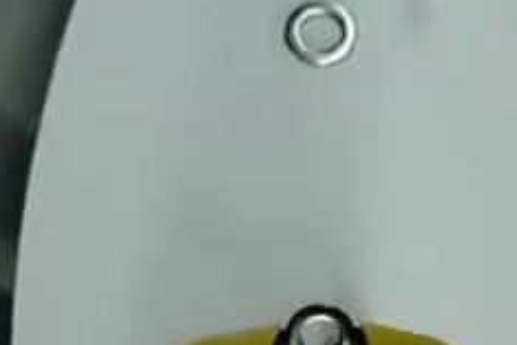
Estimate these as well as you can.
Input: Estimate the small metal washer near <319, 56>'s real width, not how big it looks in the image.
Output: 0.036 m
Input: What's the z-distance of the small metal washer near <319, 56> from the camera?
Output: 0.228 m
